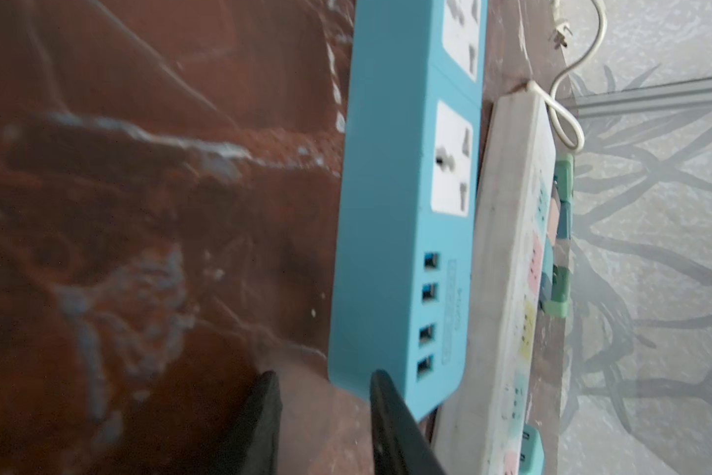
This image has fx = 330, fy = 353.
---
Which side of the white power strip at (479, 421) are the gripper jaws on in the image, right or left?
Left

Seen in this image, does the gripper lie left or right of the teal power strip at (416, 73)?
Left

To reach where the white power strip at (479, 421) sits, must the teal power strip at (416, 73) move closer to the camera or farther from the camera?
Farther

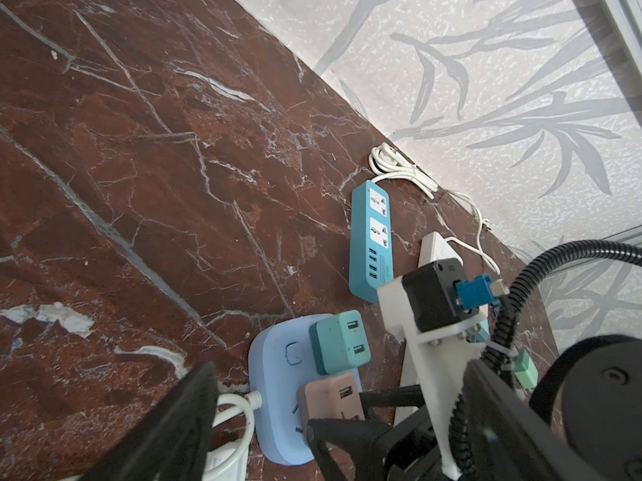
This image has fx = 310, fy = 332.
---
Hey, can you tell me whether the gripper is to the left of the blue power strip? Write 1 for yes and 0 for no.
1

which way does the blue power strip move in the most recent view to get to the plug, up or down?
Down

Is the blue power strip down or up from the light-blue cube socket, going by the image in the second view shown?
Up

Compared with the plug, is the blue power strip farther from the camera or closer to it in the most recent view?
Farther

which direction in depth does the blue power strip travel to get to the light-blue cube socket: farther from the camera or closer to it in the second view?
Closer

